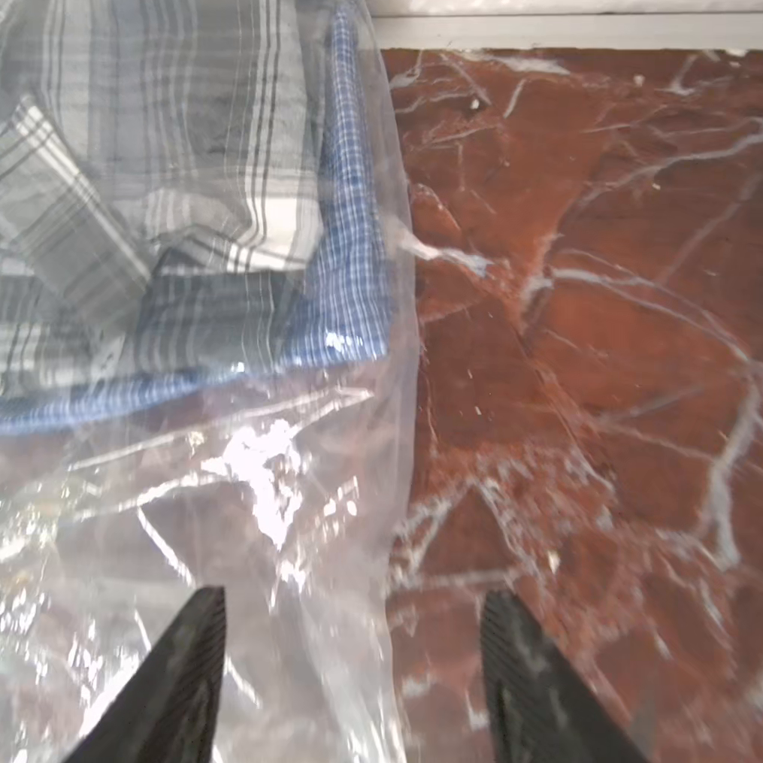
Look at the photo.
Measured left/right from the fingertips, the grey plaid shirt @ 77,197 sits 15 centimetres left.
From where the picture was taken, the grey plaid shirt @ 77,197 is about 27 centimetres away.
